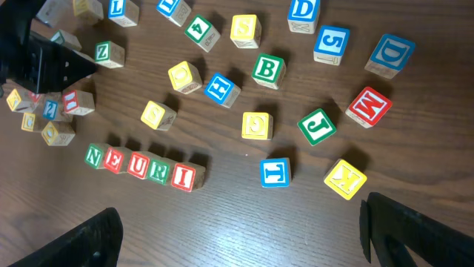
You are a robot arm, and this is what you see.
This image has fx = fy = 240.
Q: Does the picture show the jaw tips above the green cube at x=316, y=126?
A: No.
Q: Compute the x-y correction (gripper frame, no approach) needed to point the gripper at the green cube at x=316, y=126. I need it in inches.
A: The gripper should go 3.4 in to the right and 1.1 in down.
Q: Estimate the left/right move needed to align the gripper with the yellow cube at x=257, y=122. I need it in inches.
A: Roughly 1.0 in to the right.
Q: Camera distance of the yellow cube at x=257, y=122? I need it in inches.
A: I'd say 10.8 in.
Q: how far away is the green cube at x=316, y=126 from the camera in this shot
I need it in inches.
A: The depth is 10.0 in.
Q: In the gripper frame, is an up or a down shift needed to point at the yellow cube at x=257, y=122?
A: Go down.
